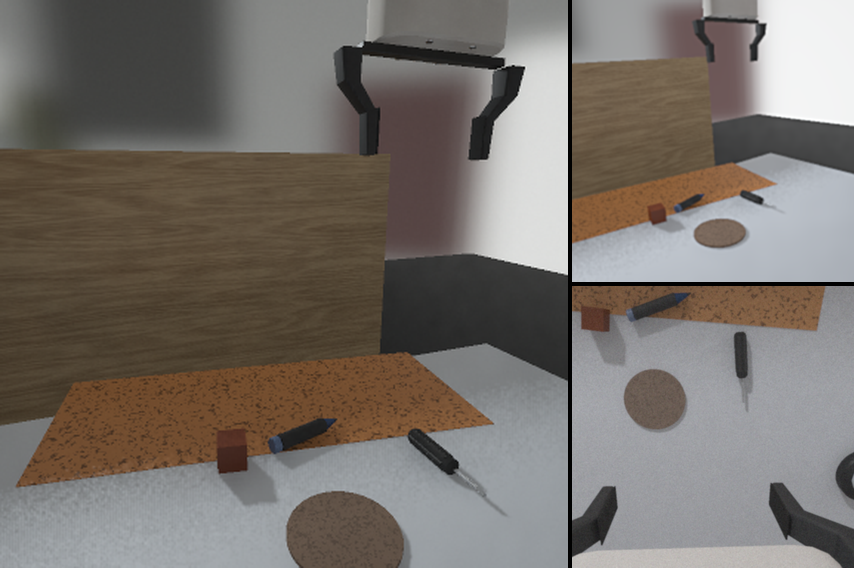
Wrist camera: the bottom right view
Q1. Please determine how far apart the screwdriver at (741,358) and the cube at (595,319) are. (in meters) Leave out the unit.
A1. 0.209

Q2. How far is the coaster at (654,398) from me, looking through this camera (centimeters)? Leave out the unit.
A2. 45.3

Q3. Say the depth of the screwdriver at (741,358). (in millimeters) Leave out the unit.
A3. 427

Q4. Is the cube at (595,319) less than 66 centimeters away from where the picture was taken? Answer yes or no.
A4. yes

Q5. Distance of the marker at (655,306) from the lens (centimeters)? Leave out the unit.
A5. 39.6

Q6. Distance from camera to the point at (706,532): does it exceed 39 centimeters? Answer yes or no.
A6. yes

